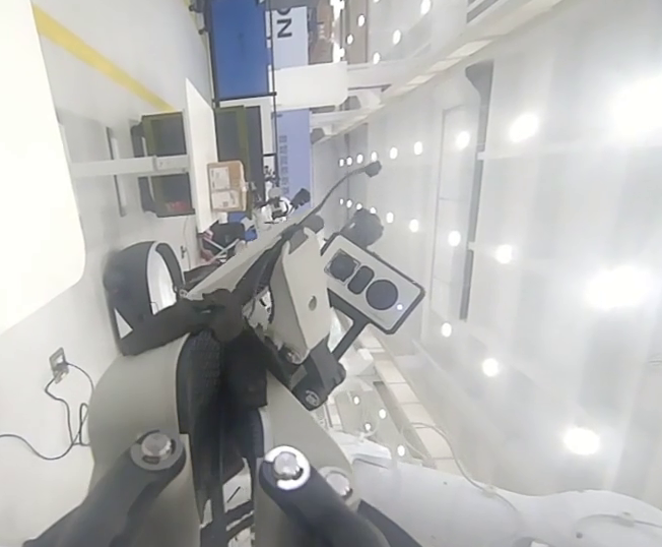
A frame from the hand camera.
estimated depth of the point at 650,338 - 4.240 metres
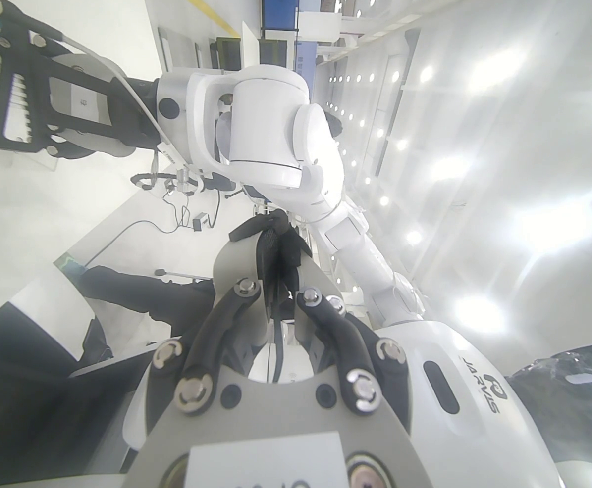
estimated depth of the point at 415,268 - 4.684 metres
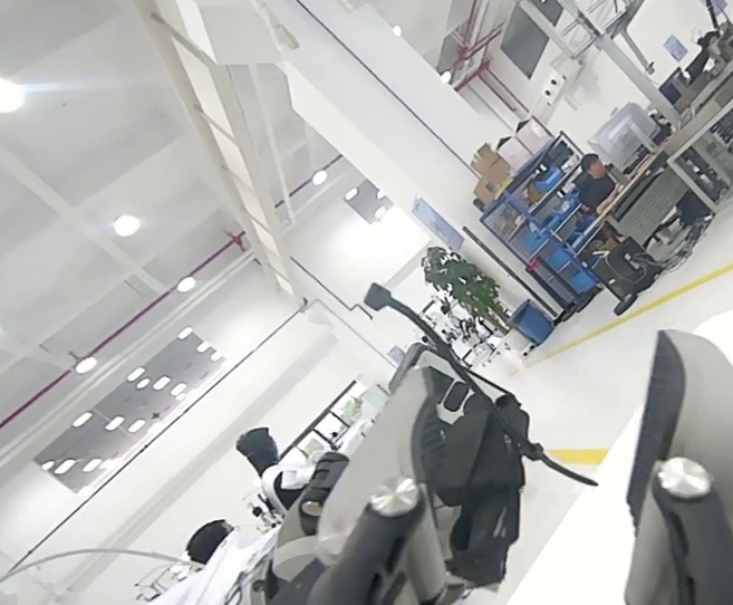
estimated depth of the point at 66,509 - 6.932 metres
